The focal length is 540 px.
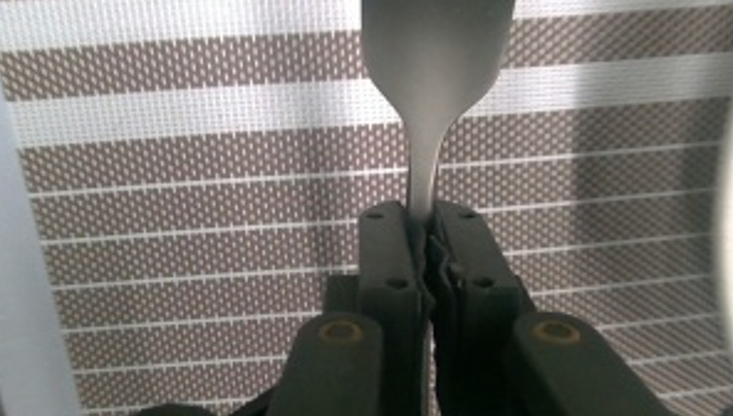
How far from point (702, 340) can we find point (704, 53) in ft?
0.27

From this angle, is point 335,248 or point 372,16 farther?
point 335,248

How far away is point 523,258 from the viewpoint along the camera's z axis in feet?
0.48

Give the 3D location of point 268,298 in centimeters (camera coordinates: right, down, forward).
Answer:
(-2.6, 2.5, 14.6)

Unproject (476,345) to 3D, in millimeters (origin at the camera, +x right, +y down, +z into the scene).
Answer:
(16, 19, 76)

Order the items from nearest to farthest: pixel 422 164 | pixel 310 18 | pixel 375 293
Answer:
pixel 375 293 < pixel 422 164 < pixel 310 18

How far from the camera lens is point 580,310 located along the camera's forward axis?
5.97 inches

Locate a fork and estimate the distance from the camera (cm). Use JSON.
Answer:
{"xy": [437, 53], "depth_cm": 9.1}

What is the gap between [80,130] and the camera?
0.13 m

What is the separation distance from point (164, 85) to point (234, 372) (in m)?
0.08

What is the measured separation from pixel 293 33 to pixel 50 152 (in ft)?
0.22

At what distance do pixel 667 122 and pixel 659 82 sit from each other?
0.01m

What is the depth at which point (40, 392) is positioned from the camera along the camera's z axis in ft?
0.49

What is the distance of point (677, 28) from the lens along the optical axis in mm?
133

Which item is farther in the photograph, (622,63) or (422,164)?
(622,63)

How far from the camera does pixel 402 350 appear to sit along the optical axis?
76 millimetres

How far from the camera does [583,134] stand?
139 mm

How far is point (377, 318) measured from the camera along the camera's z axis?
2.98 inches
